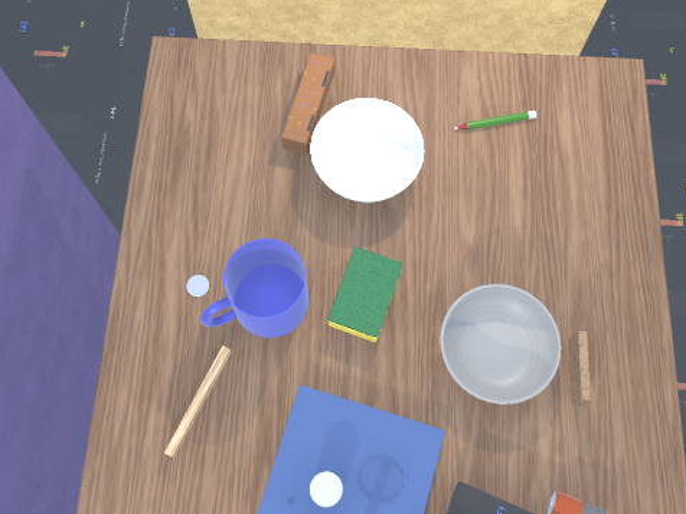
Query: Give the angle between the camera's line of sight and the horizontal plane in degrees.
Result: 72
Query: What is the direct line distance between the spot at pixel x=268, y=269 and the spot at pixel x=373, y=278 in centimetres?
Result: 12
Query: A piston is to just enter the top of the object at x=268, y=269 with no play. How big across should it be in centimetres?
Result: 8
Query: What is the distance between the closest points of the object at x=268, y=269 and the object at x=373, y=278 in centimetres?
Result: 3
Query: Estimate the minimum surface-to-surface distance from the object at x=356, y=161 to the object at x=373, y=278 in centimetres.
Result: 5
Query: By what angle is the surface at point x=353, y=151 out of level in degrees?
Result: 3
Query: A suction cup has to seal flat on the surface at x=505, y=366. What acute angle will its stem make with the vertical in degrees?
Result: 0
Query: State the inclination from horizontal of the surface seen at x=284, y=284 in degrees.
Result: 0
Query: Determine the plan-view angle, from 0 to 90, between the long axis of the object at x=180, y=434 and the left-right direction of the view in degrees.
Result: 64
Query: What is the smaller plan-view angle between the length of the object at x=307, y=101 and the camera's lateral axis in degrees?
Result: 74
